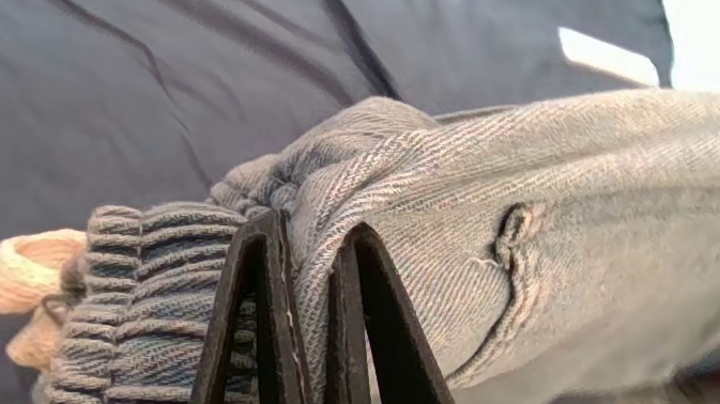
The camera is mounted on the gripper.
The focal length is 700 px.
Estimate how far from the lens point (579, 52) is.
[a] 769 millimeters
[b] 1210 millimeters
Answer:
[b] 1210 millimeters
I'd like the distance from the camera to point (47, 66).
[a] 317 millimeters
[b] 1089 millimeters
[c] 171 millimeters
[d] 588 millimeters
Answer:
[d] 588 millimeters
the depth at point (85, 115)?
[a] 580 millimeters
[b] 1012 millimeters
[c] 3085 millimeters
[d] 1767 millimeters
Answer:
[a] 580 millimeters
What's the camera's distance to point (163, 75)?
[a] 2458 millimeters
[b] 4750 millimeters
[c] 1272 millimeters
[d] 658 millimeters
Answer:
[d] 658 millimeters
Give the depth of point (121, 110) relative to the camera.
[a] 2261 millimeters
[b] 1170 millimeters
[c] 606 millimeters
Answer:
[c] 606 millimeters
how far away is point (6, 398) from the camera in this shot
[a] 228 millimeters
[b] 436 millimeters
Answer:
[b] 436 millimeters
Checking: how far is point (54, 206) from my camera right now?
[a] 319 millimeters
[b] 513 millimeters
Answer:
[b] 513 millimeters
